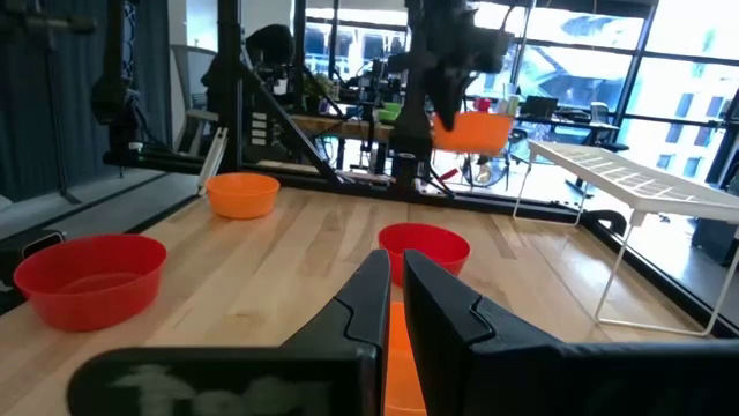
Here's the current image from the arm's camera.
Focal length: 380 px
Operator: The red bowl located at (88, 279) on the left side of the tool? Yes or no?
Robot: Yes.
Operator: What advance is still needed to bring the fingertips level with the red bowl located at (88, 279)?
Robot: Still 24.5 centimeters.
